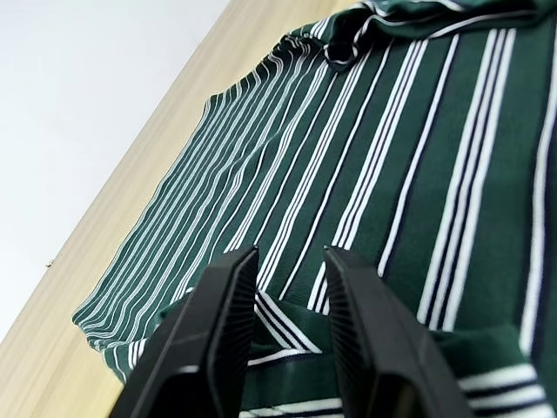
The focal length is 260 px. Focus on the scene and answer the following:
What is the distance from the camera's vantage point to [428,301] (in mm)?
95

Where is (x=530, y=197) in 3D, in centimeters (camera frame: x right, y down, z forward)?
(8.4, -1.0, 8.9)

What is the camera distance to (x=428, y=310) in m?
0.094

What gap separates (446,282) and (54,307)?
502 millimetres

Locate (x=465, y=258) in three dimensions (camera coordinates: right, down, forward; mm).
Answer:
(64, 11, 93)

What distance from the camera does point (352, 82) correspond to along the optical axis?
0.603 feet

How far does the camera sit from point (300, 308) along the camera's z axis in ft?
0.365

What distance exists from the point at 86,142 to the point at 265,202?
56.8 centimetres

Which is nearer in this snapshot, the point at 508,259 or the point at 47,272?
the point at 508,259

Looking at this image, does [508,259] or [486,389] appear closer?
[486,389]

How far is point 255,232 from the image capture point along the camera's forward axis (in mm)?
172

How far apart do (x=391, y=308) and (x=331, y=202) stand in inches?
3.41

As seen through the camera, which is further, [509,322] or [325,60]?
[325,60]

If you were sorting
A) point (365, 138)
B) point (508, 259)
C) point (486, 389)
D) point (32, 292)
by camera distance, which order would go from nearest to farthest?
1. point (486, 389)
2. point (508, 259)
3. point (365, 138)
4. point (32, 292)

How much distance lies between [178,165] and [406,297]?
0.318 m

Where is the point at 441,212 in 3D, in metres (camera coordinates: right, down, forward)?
(0.063, -0.006, 0.105)

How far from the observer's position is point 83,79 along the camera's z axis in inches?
21.33

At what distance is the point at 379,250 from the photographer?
112mm

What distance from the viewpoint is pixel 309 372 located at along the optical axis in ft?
0.296

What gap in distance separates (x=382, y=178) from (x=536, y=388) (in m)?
0.094

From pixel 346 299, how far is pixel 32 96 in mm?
697

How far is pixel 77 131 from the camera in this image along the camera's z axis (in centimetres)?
54.1

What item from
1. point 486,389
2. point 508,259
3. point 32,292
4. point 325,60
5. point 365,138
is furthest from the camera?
point 32,292
